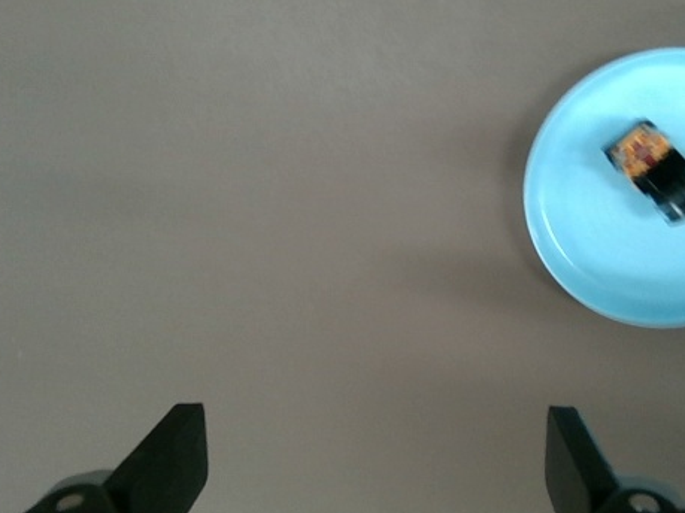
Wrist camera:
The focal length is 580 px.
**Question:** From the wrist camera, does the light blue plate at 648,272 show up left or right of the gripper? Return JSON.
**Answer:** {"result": "right"}

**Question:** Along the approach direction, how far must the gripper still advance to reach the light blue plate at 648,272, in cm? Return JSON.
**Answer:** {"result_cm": 24.7}

